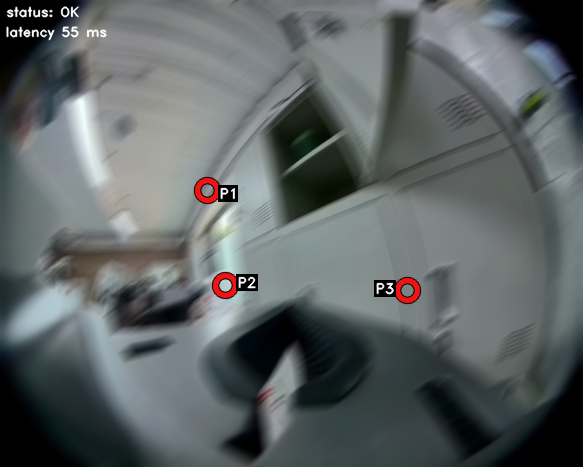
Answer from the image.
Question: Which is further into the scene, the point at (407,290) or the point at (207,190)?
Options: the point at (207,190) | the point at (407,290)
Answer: the point at (207,190)

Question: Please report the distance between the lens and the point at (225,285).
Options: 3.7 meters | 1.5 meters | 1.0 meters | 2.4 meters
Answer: 1.5 meters

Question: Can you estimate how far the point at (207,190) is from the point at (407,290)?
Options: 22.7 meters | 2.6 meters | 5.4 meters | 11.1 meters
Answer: 2.6 meters

